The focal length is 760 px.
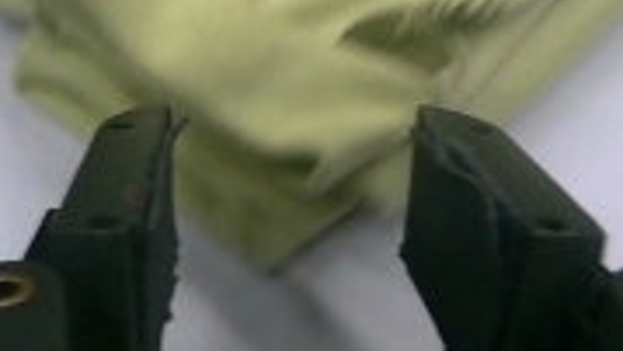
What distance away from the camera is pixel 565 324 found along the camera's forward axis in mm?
73

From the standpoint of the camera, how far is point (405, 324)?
128 millimetres

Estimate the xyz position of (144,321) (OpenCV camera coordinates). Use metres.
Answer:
(-0.016, 0.014, 0.071)

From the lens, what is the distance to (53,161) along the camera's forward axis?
129mm

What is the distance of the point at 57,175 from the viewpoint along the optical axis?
12.8 cm

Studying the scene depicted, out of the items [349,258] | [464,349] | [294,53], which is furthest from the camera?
[349,258]

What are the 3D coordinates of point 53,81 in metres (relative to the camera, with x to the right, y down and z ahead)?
(-0.045, -0.016, 0.127)

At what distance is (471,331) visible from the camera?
0.079 m

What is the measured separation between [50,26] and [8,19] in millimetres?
35

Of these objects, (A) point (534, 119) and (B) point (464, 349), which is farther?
(A) point (534, 119)

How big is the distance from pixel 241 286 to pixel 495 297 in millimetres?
61

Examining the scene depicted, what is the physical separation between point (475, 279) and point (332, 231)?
0.055 meters

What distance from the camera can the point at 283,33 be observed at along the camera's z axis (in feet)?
0.345

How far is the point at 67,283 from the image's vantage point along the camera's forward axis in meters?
0.068

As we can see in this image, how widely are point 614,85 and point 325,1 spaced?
7.5 cm

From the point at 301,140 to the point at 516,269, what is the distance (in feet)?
0.123

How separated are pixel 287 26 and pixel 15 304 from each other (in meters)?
0.057

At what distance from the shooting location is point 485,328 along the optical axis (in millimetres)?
77

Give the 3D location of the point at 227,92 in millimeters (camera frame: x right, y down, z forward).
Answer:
(-12, -12, 104)

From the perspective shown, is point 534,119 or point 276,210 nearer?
point 276,210

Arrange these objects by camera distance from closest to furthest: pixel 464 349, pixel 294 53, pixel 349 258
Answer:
pixel 464 349 → pixel 294 53 → pixel 349 258

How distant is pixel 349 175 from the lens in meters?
0.106
